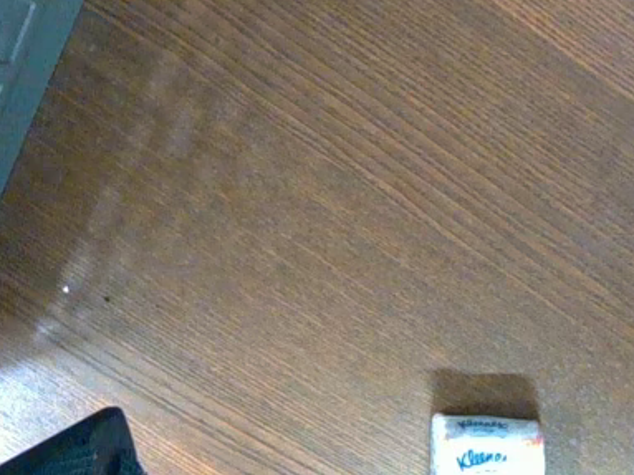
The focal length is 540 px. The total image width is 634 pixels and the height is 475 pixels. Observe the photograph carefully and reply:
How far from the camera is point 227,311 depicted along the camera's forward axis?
292mm

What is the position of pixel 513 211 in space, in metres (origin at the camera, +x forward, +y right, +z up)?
(0.256, 0.098, 0.013)

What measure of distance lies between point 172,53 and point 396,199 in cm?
13.2

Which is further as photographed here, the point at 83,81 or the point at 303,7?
the point at 83,81

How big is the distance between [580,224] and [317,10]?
166 mm

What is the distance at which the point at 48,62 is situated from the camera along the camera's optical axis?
283 millimetres

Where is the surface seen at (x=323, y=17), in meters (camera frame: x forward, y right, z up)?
(0.263, 0.004, 0.106)

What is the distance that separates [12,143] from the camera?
28.9 cm

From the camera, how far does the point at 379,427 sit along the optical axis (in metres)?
0.284

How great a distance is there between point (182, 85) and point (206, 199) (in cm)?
5.7

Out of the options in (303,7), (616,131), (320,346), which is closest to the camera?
(616,131)

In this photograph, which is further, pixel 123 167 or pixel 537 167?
pixel 123 167

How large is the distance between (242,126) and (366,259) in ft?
0.297

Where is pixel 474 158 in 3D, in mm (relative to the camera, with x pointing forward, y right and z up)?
(257, 77, 39)

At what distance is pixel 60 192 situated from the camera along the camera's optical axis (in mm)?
301

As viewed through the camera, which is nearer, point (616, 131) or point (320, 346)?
point (616, 131)

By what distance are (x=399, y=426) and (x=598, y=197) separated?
15.6 centimetres

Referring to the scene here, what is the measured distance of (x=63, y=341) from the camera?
1.024 feet

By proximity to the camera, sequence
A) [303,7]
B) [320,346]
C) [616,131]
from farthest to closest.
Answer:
[320,346]
[303,7]
[616,131]

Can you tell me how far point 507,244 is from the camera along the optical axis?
0.259m

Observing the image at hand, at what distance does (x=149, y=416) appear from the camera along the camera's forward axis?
1.012 feet

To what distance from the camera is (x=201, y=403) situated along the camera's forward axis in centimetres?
30.2

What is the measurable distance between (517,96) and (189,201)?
0.565 feet
